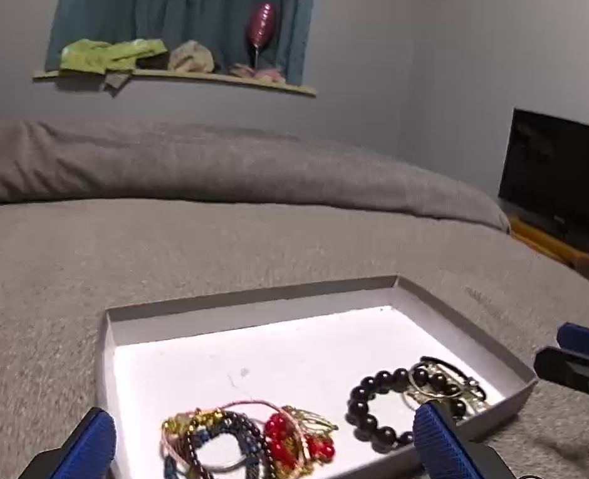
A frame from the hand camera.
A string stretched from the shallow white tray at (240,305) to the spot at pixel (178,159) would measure 48 cm.
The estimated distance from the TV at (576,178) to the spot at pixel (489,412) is 150 cm.
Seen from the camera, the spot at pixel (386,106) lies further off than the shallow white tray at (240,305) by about 217 cm.
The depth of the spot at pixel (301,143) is 112 cm.
